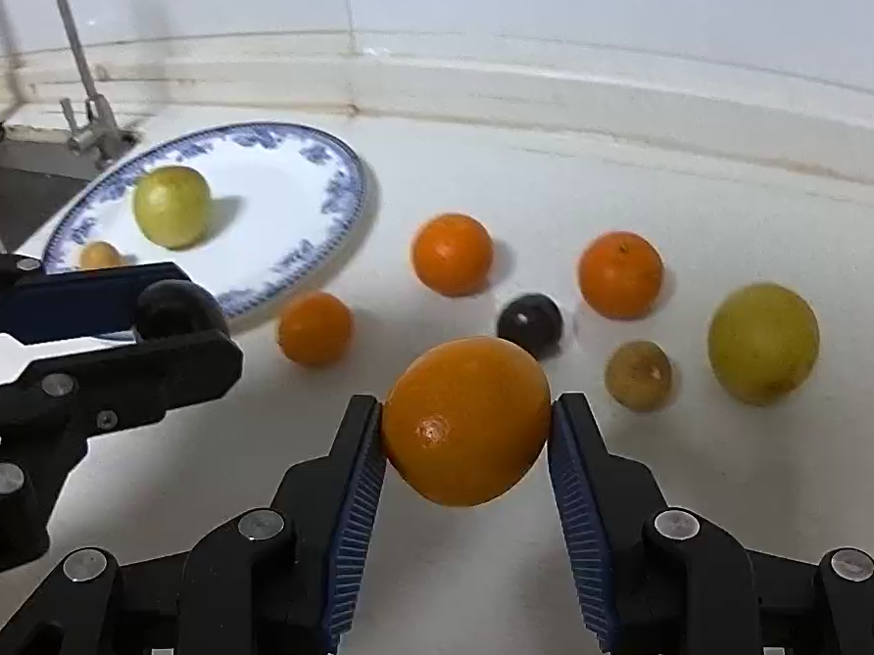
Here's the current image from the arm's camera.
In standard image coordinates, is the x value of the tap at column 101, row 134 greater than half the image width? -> no
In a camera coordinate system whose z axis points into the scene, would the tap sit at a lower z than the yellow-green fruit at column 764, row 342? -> no
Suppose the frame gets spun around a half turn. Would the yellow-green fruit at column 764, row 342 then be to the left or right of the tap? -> left
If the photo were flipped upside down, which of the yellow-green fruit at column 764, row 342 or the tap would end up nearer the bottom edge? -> the tap
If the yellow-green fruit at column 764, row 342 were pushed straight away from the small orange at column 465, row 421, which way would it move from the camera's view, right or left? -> right
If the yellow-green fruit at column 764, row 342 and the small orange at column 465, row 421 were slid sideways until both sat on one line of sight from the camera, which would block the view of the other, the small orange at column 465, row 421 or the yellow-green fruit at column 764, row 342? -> the small orange
